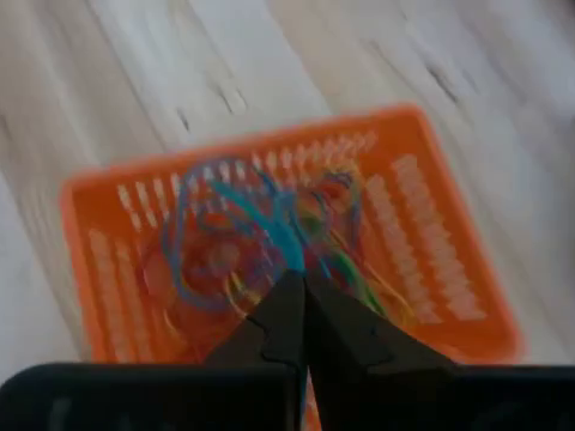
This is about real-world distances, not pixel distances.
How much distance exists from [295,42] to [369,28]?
5.4 cm

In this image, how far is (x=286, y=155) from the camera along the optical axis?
6.84 inches

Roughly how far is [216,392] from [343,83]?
0.232 metres

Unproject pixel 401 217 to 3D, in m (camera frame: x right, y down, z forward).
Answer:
(0.057, 0.001, 0.199)

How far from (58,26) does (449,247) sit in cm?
23.7

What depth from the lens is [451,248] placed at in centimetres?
17.6

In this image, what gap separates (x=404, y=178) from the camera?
0.194 metres

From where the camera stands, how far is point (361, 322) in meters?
0.075

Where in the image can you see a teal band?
[284, 238]

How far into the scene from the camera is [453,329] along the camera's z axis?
6.98 inches

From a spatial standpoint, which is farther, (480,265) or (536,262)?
(536,262)

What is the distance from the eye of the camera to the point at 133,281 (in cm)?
16.8

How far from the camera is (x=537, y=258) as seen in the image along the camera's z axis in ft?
0.784

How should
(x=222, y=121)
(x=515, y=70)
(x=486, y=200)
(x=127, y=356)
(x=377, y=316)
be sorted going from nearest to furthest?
1. (x=377, y=316)
2. (x=127, y=356)
3. (x=222, y=121)
4. (x=486, y=200)
5. (x=515, y=70)

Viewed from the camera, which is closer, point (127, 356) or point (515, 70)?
point (127, 356)

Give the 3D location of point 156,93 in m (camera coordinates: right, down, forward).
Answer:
(-0.073, -0.068, 0.214)

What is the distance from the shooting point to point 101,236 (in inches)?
5.85

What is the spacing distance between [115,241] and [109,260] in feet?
0.046
